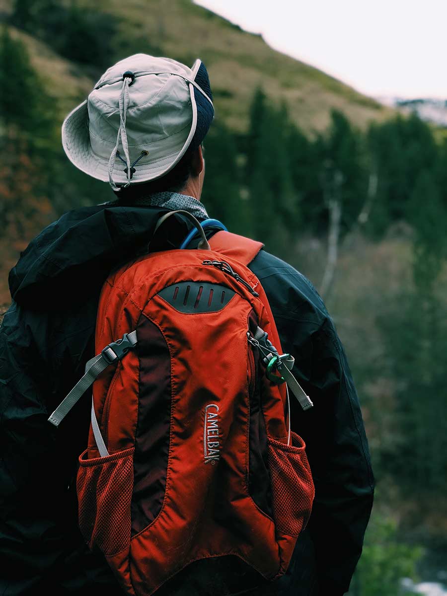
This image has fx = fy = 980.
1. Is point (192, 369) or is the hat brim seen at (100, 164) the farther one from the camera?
the hat brim seen at (100, 164)
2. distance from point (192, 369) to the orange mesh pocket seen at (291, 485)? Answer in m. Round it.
0.2 m
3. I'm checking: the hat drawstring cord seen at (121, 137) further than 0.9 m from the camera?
yes
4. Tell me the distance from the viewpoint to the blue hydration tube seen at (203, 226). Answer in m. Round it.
1.5 m
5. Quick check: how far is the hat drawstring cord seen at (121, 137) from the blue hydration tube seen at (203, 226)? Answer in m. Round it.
0.2 m
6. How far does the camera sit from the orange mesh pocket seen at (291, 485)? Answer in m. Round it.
1.4 m
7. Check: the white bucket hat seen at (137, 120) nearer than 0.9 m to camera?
no
